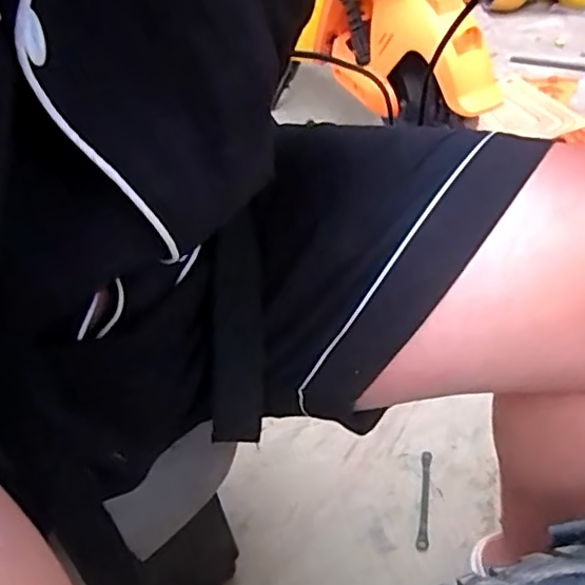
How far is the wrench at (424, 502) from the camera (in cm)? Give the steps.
Edges: (425, 451), (422, 552)
Physical span parallel to the image plane ≈ 13.1 cm
Span in pixels = √((425 - 422)² + (552 - 451)²) = 101 px
Focal length ≈ 620 px
Depth = focal length · physical span / span in pixels = 620 · 13.1 / 101 = 80.4 cm
